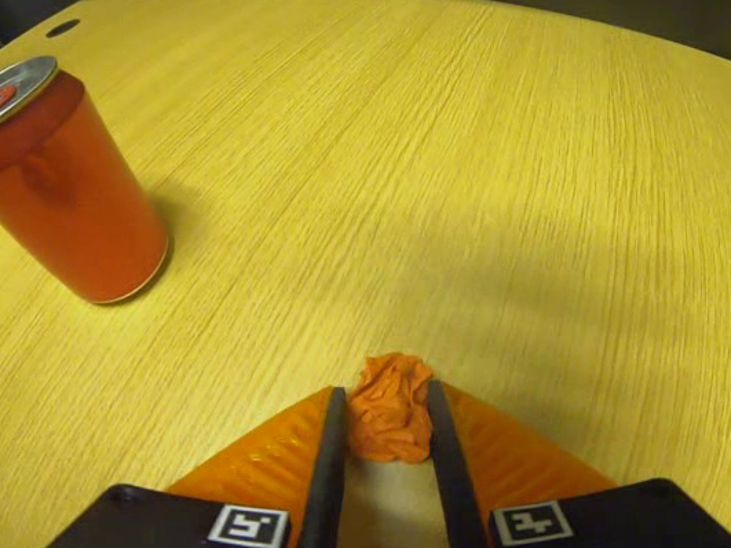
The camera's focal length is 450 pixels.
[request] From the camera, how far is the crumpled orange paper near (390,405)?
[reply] 0.143 m
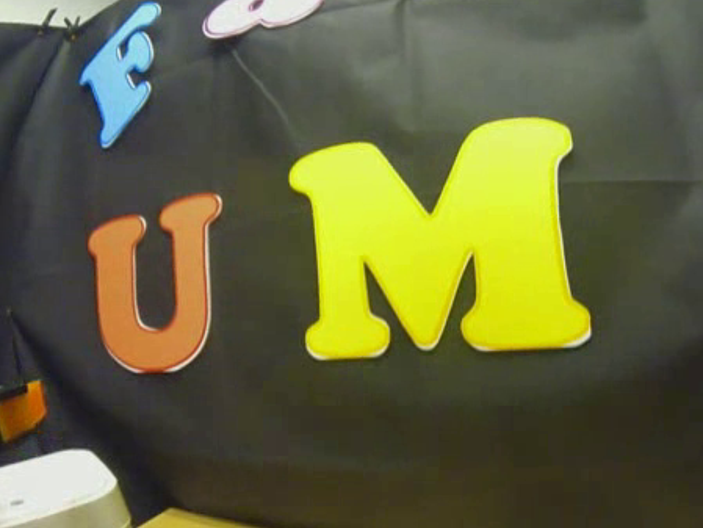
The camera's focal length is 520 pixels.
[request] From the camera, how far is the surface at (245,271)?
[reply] 0.717 m
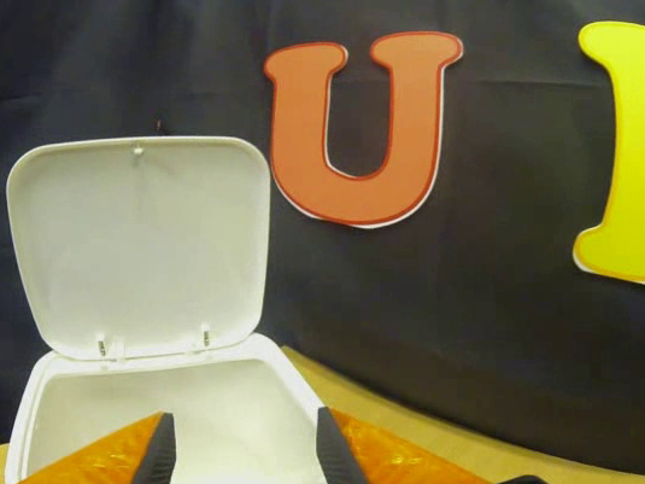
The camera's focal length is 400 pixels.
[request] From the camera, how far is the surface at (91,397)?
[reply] 0.261 m
